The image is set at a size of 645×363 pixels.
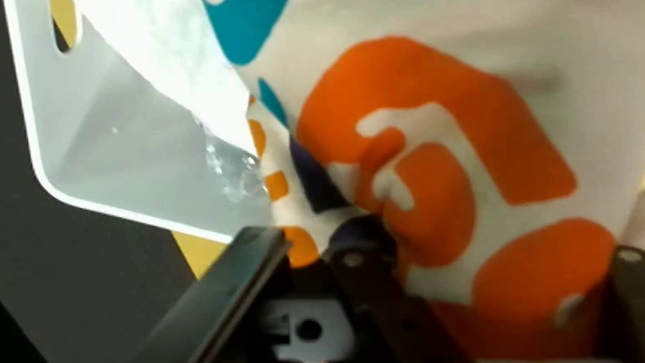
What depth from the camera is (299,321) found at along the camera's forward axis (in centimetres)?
10.8

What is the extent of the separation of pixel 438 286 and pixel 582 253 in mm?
26

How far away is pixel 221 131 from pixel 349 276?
282 mm

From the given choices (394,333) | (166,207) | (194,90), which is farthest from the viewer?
(166,207)

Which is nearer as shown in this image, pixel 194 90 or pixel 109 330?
pixel 194 90

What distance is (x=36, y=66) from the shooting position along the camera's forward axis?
41.0 cm

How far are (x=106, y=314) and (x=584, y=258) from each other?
2.13m

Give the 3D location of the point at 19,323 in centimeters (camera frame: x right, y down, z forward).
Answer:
(-104.8, 49.1, 219.0)

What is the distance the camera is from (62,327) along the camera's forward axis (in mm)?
2146

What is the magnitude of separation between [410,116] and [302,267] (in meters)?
0.04

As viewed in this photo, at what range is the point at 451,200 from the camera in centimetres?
10.9

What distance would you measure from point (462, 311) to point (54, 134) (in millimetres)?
412

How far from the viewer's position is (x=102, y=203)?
441 mm

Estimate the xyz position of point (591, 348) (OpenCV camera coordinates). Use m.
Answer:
(0.042, 0.026, 0.092)

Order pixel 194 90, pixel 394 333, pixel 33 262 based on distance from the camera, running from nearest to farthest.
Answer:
pixel 394 333 < pixel 194 90 < pixel 33 262

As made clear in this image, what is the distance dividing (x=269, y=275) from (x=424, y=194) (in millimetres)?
32

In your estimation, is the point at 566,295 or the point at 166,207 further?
the point at 166,207

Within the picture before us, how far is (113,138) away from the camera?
0.49 metres

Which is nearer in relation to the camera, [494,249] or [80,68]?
[494,249]

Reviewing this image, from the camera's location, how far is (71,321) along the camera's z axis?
6.950 ft

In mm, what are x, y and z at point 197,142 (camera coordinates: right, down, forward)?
(-99, -31, 488)

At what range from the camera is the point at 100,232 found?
1844 millimetres

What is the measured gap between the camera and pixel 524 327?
0.10m
